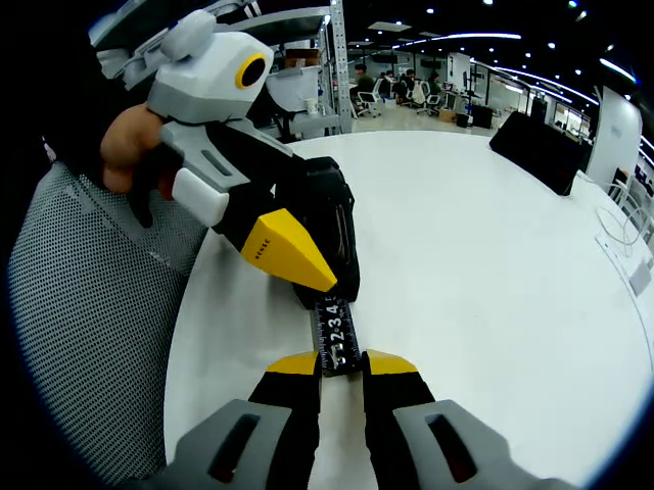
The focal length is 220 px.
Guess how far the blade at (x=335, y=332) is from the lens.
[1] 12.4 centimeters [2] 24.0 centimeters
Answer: 1
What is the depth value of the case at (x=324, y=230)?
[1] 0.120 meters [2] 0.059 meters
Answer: 1
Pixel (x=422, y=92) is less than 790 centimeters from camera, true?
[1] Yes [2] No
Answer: 1
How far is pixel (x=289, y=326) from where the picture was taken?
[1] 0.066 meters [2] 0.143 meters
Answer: 2
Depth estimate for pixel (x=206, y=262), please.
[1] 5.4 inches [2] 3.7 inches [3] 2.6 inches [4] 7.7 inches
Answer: 4
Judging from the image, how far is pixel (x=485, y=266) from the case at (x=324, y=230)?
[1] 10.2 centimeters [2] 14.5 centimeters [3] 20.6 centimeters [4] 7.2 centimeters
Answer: 2
